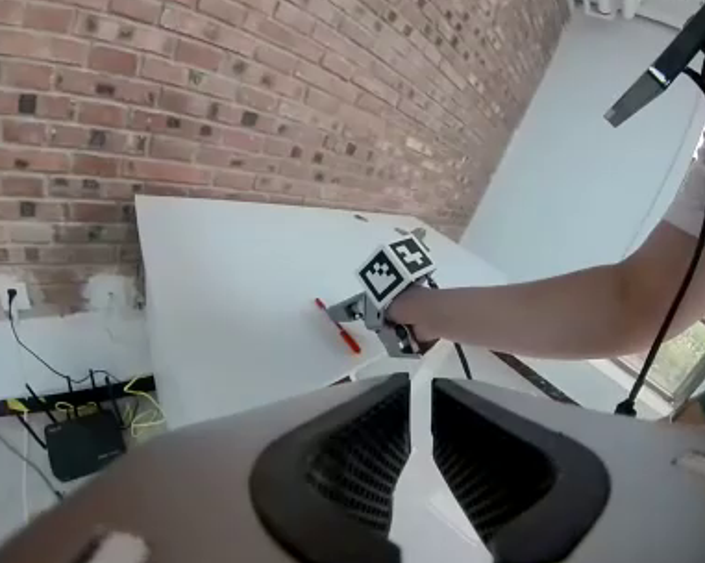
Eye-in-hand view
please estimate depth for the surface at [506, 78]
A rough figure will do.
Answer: ~117 centimeters
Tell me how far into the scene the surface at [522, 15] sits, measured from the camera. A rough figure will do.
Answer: ~91 centimeters
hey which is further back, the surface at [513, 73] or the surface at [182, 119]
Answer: The surface at [513, 73]
